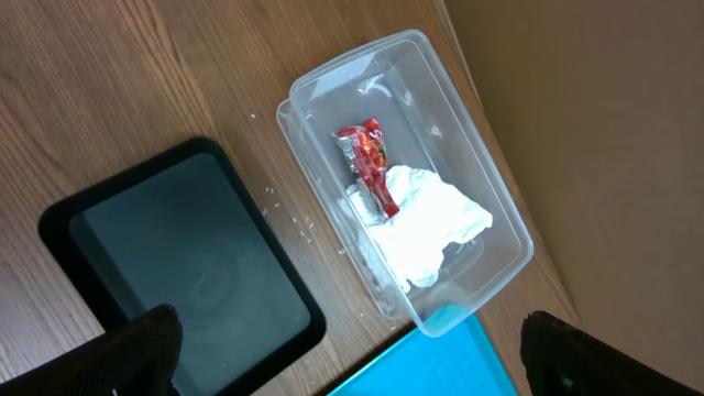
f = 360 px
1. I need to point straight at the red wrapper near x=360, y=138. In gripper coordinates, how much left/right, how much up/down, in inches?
Move 0.3 inches right and 2.4 inches down.
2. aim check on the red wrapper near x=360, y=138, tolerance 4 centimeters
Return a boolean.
False
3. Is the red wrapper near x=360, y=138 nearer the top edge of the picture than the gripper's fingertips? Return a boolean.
True.
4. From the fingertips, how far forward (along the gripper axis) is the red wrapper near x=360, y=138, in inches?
About 15.0 inches, forward only.
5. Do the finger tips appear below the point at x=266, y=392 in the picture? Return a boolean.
False.
